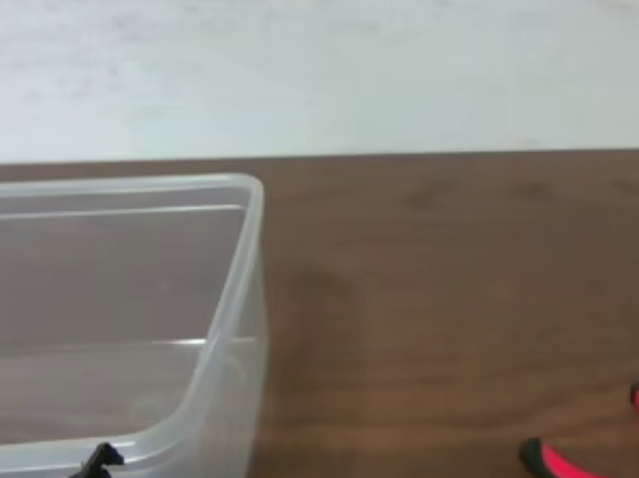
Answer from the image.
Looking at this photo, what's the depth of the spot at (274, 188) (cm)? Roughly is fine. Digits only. 58
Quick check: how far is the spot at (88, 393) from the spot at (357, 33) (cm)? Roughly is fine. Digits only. 33
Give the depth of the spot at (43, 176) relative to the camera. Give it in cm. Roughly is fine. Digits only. 62
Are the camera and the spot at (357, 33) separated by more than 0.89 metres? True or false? False
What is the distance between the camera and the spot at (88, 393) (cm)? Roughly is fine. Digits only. 38
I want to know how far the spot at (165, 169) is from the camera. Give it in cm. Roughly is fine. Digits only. 62
